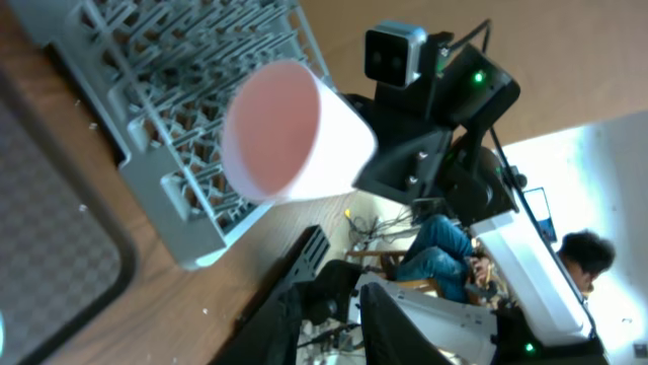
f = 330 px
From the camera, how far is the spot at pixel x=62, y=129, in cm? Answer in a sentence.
From the lens, the spot at pixel x=62, y=129 is about 36.6 cm away.
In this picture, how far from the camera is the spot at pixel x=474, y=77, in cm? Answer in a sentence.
The spot at pixel x=474, y=77 has a depth from the camera of 29.0 cm.
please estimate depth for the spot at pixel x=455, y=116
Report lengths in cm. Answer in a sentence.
The distance between the lens and the spot at pixel x=455, y=116 is 30.3 cm.
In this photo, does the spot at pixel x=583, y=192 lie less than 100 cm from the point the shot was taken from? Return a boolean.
False
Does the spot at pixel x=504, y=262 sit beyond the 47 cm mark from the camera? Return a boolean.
False
